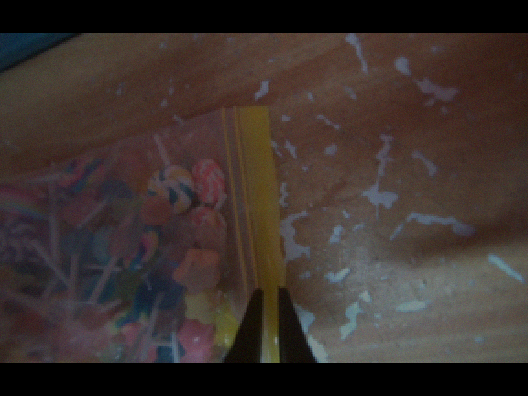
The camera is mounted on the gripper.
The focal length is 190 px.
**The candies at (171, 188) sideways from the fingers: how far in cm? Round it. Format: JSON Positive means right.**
{"right_cm": -5}

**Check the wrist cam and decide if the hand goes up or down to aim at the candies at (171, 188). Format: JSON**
{"estimate": "up"}

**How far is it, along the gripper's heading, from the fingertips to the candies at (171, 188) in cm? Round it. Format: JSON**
{"estimate_cm": 3}

